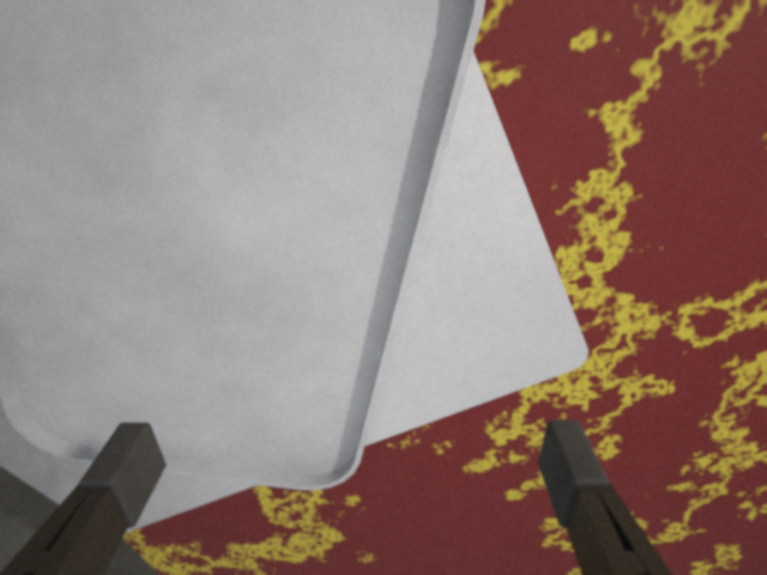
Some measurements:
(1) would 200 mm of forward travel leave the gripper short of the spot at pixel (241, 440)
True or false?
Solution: False.
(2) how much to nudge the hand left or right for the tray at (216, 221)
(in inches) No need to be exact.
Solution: 3 to the left
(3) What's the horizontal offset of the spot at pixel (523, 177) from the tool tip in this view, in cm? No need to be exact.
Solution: 7 to the right
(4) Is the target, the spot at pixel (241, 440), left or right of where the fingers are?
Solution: left
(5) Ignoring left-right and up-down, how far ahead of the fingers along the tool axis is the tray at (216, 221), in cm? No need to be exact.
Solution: 12
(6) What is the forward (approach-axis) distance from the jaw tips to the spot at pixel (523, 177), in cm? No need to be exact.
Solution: 13
